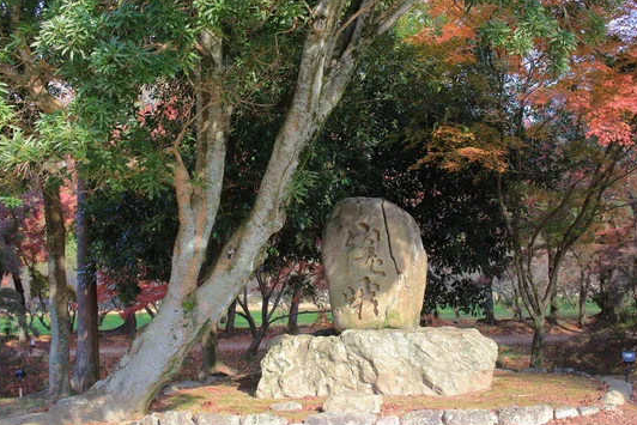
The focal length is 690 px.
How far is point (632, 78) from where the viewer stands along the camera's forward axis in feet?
34.0

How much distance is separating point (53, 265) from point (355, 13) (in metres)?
6.30

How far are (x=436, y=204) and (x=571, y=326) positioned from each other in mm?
13036

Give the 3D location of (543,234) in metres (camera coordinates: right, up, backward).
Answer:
(5.28, -0.51, -16.26)

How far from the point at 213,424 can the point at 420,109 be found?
6.67 meters

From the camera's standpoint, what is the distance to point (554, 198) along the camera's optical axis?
12697mm

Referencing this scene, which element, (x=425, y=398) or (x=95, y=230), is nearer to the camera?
(x=425, y=398)

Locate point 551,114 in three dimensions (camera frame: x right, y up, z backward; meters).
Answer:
(4.40, 1.85, -13.09)

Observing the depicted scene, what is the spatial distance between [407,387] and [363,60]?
5584mm

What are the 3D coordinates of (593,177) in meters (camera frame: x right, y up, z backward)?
(5.18, 0.65, -13.05)

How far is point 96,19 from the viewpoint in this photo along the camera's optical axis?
6.42 meters

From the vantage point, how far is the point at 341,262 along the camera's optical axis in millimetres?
10076

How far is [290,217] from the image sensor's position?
10395 millimetres

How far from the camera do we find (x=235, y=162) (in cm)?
1060

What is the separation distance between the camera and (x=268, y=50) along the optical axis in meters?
8.50

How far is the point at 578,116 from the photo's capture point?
11677 mm

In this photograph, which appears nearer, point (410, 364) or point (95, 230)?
point (410, 364)

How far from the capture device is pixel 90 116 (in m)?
6.70

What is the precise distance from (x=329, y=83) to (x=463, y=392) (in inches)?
169

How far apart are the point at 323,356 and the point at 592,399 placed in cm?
335

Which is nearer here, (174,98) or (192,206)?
(192,206)
